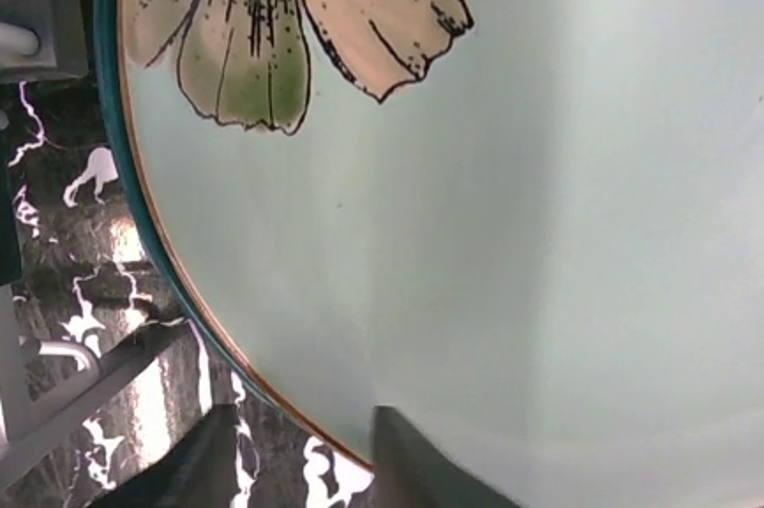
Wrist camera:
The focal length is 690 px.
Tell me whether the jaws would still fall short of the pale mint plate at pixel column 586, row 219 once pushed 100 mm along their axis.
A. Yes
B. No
B. No
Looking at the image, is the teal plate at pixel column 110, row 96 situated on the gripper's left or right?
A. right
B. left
B. left
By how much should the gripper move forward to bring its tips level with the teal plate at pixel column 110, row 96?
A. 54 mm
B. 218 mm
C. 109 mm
A. 54 mm
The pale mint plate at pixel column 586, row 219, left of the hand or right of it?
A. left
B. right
B. right
